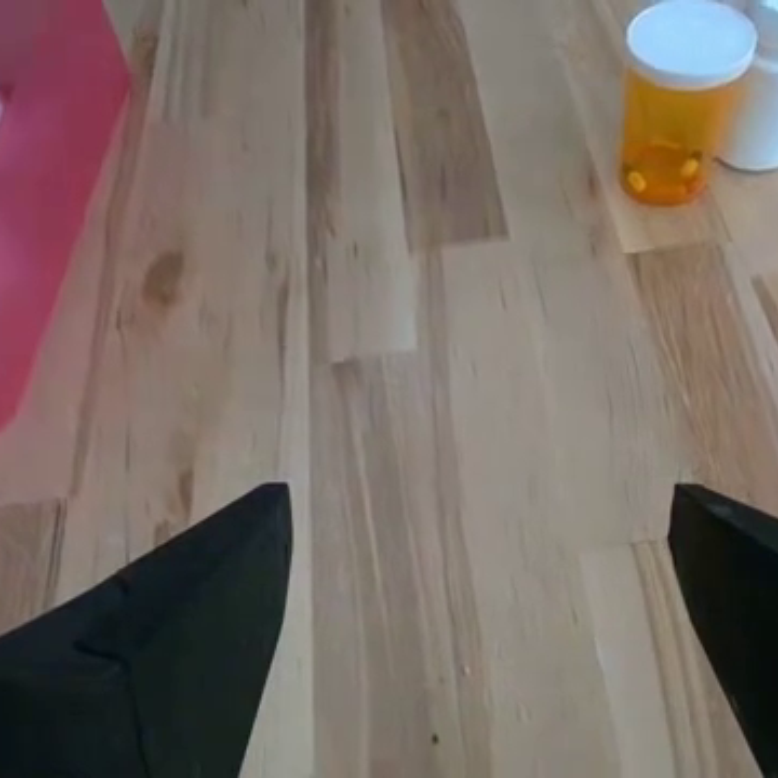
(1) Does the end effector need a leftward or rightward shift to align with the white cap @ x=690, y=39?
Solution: right
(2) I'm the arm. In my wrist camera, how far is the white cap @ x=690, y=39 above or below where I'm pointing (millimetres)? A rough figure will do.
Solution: up by 86 mm
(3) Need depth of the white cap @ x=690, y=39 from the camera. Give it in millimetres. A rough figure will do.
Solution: 250 mm
